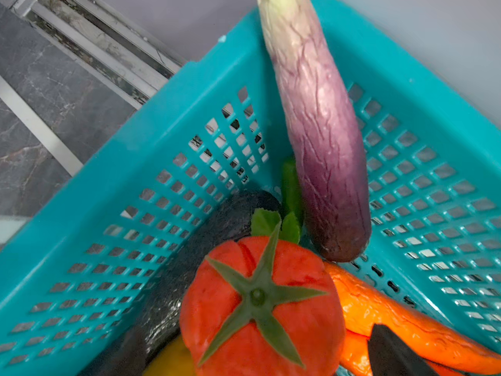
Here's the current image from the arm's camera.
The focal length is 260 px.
<question>To bring the camera into contact with one of the carrots at pixel x=403, y=317 or the red tomato at pixel x=258, y=326, which needs more travel?</question>
<answer>the carrots</answer>
<question>If this photo were turned upside down, would the carrots at pixel x=403, y=317 show up to the left or right of the red tomato at pixel x=258, y=326?</question>
<answer>left</answer>
<question>Setting something down next to the carrots at pixel x=403, y=317 but not between the carrots at pixel x=403, y=317 and the red tomato at pixel x=258, y=326, which side of the carrots at pixel x=403, y=317 should it go, left or right?</question>
<answer>right</answer>
<question>If the camera fired its flash, would the red tomato at pixel x=258, y=326 catch more of that light than the carrots at pixel x=403, y=317?</question>
<answer>yes</answer>
